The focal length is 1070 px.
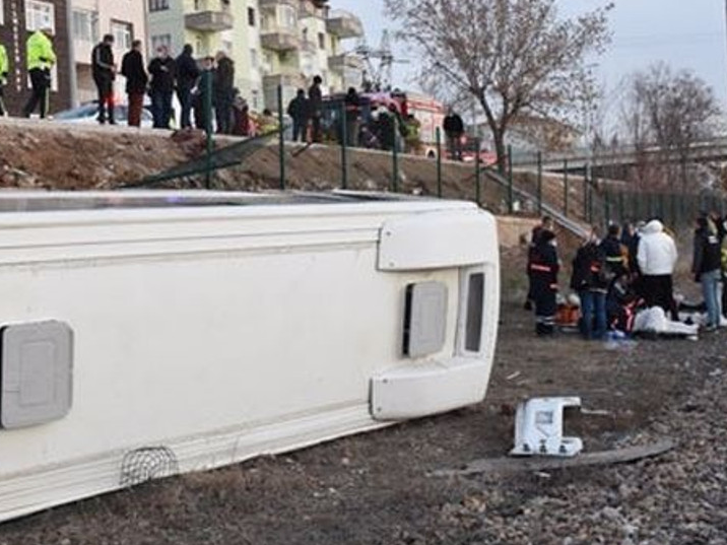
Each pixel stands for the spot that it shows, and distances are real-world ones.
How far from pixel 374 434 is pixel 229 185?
8.97 meters

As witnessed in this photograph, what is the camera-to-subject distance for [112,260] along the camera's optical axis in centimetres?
578

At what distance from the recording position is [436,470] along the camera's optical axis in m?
7.43

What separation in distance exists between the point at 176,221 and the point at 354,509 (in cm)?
202

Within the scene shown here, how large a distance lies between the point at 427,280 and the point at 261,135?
9.02 metres

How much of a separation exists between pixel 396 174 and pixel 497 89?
49.7 feet

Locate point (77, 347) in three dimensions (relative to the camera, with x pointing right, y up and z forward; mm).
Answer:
(-1533, -406, 5624)

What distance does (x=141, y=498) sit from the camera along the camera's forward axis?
6118 millimetres

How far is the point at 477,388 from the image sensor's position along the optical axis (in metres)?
8.89

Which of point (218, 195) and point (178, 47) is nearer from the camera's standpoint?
point (218, 195)

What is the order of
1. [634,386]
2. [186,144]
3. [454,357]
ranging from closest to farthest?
1. [454,357]
2. [634,386]
3. [186,144]

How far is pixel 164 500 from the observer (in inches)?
241

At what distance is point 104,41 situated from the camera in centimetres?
1689

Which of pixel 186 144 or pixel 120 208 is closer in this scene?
pixel 120 208

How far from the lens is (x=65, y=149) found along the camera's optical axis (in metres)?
14.5

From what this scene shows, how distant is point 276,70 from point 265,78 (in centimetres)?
236

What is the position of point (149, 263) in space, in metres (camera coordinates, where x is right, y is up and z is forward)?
(-1.21, 0.05, 5.98)

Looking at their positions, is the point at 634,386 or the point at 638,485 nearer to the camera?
the point at 638,485

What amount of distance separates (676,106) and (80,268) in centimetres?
5439

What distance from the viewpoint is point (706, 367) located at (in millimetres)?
12420

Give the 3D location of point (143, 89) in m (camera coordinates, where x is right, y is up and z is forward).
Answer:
(-3.61, 3.01, 17.23)

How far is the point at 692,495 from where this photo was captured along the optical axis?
22.5ft

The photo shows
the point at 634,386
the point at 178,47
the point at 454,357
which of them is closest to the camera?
the point at 454,357
